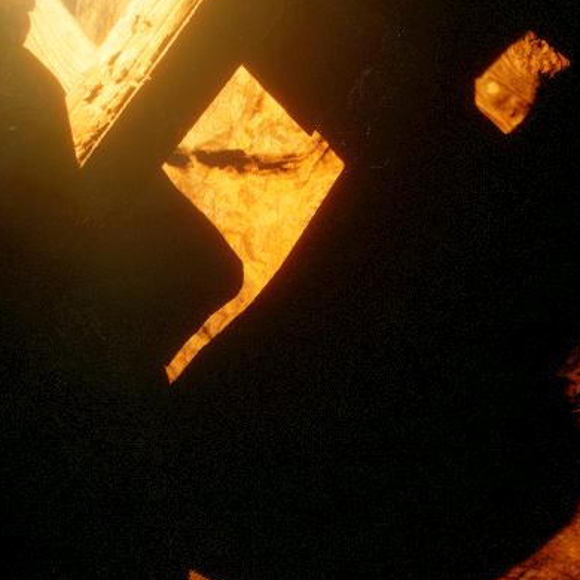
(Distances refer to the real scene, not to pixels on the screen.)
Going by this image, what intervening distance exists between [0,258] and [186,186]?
1057mm

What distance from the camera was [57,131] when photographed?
124 centimetres

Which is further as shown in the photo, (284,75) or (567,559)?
(567,559)

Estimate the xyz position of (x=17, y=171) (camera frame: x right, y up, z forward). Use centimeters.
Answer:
(-74, 32, 126)

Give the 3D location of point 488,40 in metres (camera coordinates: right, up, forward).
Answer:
(0.42, 0.53, 1.17)

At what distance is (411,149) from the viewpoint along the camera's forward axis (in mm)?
1531

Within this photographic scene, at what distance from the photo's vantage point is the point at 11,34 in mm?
1126

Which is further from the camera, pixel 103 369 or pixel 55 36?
pixel 103 369

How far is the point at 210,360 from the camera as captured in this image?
77.8 inches

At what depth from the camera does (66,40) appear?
1.61 meters

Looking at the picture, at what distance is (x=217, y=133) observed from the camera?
2.11 metres

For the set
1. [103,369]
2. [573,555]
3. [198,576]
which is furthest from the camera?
[103,369]

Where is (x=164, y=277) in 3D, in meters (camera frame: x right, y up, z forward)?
(-0.61, 0.05, 2.26)

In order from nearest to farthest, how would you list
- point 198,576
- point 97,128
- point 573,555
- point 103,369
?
point 97,128 → point 573,555 → point 198,576 → point 103,369

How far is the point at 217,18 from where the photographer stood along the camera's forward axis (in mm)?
1164

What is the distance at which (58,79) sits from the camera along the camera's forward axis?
1.61 m

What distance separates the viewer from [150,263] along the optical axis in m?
2.29

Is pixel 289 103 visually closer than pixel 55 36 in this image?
Yes

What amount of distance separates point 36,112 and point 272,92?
0.94m

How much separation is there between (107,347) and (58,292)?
828 millimetres

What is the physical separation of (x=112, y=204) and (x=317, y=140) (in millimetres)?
848

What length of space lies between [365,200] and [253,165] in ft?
2.04

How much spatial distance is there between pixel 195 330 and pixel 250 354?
36 centimetres
